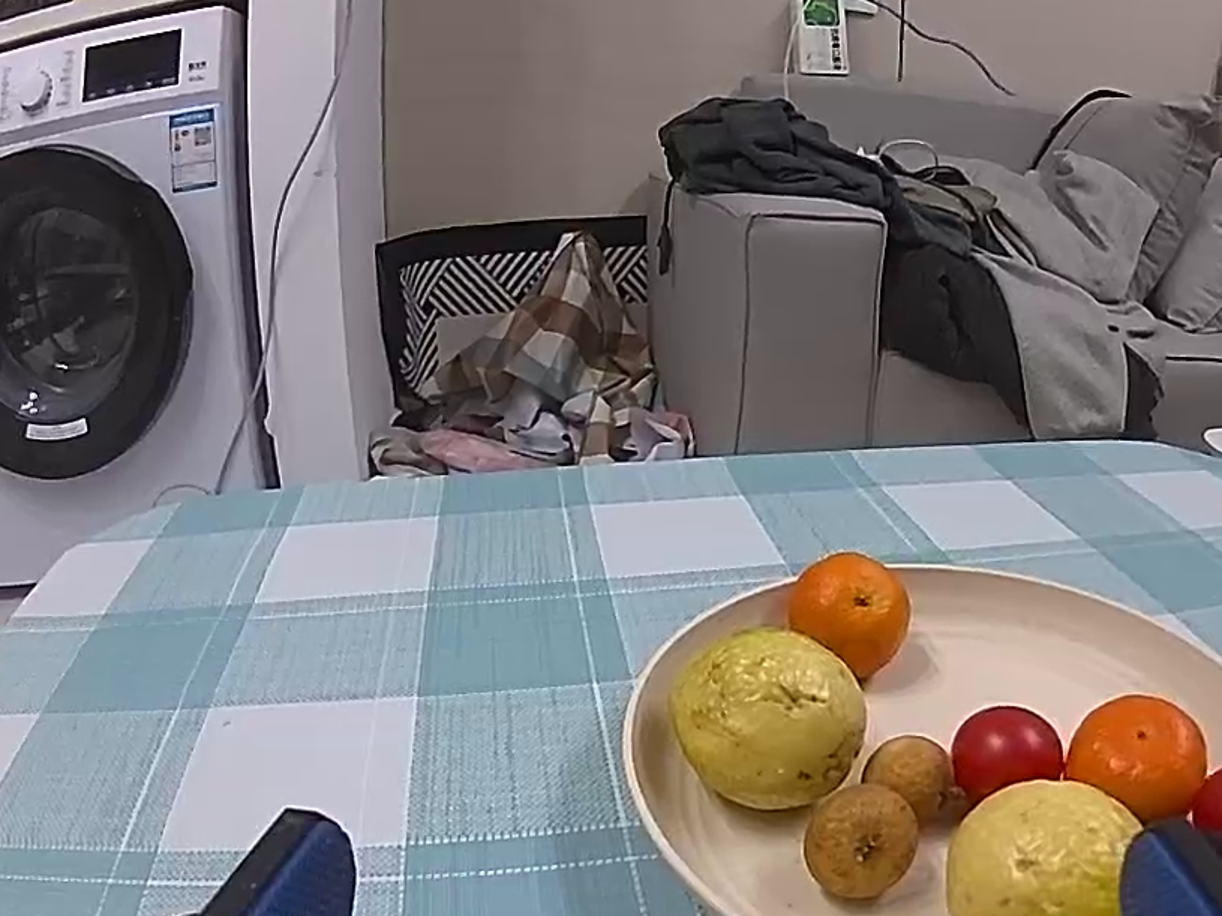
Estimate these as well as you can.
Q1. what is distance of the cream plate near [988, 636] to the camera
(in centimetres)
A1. 32.6cm

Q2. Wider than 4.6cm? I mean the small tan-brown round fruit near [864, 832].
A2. no

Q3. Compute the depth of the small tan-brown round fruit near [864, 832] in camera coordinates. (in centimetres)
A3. 21.0cm

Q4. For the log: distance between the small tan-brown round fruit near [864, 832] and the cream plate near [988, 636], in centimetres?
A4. 13.7cm

